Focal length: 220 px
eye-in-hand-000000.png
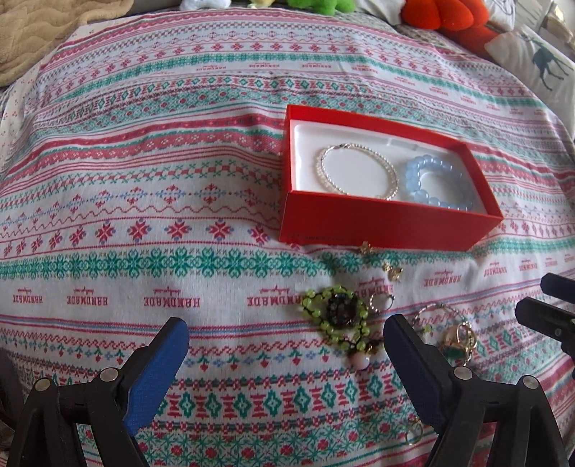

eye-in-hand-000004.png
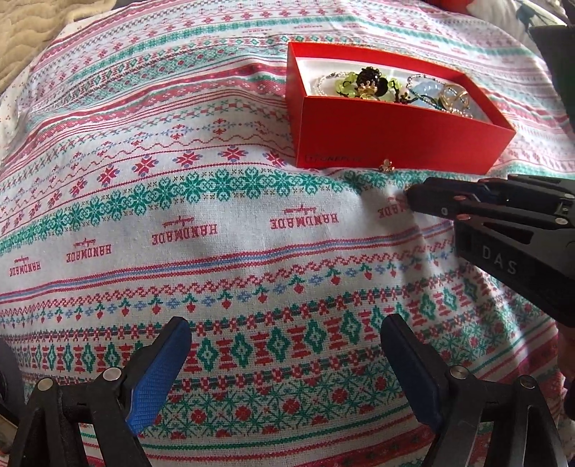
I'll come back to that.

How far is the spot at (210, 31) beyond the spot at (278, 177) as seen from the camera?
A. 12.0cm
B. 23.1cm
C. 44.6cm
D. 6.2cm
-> A
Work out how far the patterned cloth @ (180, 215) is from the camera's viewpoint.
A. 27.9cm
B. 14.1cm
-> B
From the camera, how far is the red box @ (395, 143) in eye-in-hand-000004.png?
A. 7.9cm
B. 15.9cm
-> B
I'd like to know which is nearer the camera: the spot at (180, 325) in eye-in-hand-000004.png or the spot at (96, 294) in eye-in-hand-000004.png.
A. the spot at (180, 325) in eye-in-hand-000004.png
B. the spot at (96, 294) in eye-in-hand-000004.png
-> A
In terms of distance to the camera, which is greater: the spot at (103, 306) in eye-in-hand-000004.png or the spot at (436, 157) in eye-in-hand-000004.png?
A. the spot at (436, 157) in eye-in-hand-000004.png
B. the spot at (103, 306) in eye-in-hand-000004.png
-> A
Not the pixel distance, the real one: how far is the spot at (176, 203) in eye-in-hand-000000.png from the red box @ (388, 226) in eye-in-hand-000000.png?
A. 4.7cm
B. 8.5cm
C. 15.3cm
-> C
